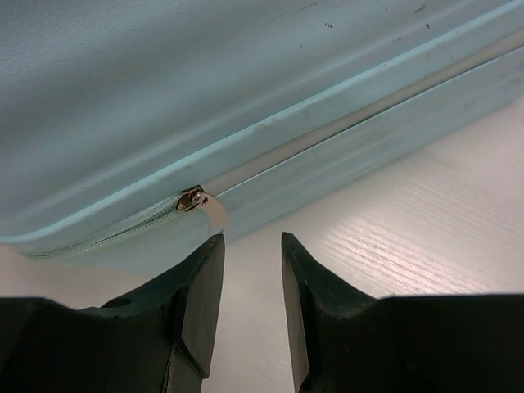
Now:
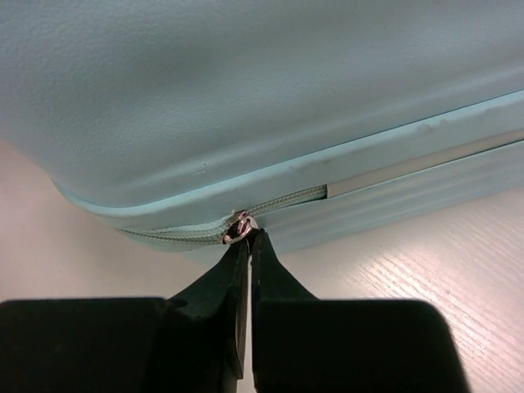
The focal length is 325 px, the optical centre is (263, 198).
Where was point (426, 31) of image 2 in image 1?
[259, 44]
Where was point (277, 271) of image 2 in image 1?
on the gripper
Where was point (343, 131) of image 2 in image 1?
[226, 126]
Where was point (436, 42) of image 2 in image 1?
[271, 50]
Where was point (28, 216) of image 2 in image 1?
out of view
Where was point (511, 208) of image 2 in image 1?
[420, 169]
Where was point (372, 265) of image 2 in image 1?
[311, 238]
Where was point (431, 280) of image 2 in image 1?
[362, 242]
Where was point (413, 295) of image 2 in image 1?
[348, 258]
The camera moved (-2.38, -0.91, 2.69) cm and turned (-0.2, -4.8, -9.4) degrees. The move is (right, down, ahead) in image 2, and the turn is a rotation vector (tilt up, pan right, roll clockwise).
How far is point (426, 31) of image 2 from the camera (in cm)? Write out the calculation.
Match in image 1: (259, 44)
Lens distortion: small
Without the rotation = (259, 44) rotated by (0.2, 4.8, 9.4) degrees = (312, 45)
Shift in x = 312 - 426 = -114 px
Pixels from centre = 312 - 263 = 49 px
Depth = (focal length · move right - pixels from centre · move ahead) / shift = (325 · (-2.38) - 49 · 2.69) / (-114) = (-773.5 - 131.81) / (-114) = -905.31 / (-114) = 7.9 cm
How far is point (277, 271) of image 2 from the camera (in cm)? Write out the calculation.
Match in image 1: it moves with the camera, so can't triangulate
Depth ≈ 9.8 cm
